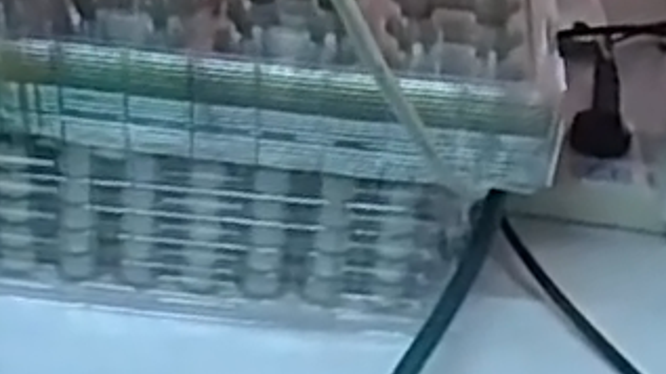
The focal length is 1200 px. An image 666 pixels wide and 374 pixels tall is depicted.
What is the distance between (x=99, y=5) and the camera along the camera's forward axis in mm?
562

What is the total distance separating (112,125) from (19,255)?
0.324 feet

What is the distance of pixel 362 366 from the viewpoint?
565mm

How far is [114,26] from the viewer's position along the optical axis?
1.807 ft

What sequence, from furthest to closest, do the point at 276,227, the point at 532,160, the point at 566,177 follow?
the point at 566,177
the point at 276,227
the point at 532,160

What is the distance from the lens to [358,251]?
0.592 meters

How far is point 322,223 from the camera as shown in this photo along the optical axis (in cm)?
57.7

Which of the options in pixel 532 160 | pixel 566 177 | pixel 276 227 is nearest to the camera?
pixel 532 160

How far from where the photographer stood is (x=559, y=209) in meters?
0.685

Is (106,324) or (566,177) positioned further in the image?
(566,177)

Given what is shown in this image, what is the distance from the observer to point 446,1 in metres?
0.598

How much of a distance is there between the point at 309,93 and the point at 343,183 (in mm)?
58

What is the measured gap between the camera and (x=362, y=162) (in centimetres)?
55.1

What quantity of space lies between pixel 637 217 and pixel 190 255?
10.21 inches

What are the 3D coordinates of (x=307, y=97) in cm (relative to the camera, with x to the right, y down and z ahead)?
(-1.1, -3.9, 52.3)

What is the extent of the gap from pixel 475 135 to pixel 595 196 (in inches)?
7.21

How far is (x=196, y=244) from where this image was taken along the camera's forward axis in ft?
1.929

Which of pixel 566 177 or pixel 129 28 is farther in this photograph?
pixel 566 177

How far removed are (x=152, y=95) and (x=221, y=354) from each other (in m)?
0.130

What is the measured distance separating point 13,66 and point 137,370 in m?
0.152

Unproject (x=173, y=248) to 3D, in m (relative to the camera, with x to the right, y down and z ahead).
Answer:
(-0.079, 0.031, 0.588)

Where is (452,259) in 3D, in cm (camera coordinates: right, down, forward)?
(5.7, 3.5, 57.9)
